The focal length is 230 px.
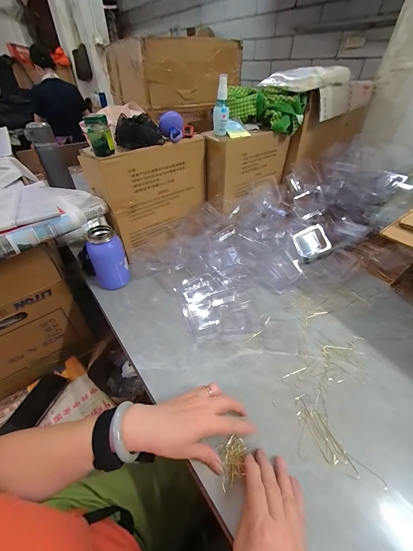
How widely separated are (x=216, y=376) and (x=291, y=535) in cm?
20.3

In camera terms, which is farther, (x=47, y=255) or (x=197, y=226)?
(x=197, y=226)

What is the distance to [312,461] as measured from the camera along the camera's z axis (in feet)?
1.057

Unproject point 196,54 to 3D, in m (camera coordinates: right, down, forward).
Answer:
(-0.029, -0.641, 0.675)

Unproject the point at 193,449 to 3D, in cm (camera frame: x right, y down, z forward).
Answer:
(-1.7, 22.2, 29.8)

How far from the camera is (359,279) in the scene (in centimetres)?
59.7

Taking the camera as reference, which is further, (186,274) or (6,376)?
(6,376)

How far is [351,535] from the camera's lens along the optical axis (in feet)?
0.891

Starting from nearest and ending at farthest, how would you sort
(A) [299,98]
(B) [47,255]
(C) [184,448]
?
1. (C) [184,448]
2. (B) [47,255]
3. (A) [299,98]

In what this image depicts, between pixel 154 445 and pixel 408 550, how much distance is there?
12.14 inches

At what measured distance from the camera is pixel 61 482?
279 millimetres

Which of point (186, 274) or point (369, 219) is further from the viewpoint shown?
point (369, 219)

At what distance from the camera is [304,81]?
23.32 inches

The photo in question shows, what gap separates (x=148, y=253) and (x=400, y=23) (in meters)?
1.010

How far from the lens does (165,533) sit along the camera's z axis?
1.257 ft

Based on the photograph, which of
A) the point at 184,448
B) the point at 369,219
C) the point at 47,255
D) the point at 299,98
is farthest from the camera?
the point at 369,219

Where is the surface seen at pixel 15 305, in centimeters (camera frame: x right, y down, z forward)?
(-47.0, 7.4, 57.4)

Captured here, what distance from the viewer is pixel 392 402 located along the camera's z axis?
0.379 meters

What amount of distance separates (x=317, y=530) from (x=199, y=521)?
254 mm

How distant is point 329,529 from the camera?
0.274 m

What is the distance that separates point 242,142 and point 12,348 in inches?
32.62

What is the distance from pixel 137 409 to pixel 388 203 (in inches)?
34.63

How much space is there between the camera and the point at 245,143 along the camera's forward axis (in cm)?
61.6
